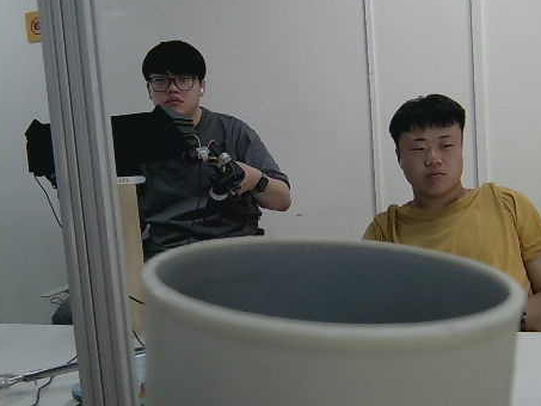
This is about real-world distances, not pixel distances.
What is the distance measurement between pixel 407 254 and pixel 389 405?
7.0 cm

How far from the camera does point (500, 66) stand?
7.447ft

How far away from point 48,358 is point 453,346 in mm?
1334

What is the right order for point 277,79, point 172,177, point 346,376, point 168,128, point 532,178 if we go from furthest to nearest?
1. point 277,79
2. point 532,178
3. point 172,177
4. point 168,128
5. point 346,376

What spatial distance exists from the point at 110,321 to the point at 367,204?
1.95 m

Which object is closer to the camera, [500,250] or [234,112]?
[500,250]

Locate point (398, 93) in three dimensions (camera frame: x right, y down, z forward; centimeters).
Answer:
(54.9, -47.0, 238.6)

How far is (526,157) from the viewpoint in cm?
228.7

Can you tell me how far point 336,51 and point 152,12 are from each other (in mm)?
913

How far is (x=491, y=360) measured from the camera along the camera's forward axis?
0.284 ft

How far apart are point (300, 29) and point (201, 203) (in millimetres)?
1093

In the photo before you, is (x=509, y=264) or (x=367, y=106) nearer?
(x=509, y=264)

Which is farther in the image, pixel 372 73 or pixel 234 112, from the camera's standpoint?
pixel 234 112

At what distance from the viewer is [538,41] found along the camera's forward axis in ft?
7.30

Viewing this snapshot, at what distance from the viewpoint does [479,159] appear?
2319 millimetres

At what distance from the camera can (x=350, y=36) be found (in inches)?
94.82

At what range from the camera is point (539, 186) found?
90.05 inches

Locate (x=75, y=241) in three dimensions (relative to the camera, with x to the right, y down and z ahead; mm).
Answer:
(-221, 44, 624)

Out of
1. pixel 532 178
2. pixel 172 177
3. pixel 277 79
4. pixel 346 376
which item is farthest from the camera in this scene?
pixel 277 79

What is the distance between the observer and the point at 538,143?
2270 mm

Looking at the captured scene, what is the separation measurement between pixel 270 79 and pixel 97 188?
199.9cm

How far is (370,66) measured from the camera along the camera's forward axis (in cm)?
239.4

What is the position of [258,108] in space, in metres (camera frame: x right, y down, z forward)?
(-0.055, -0.439, 2.555)
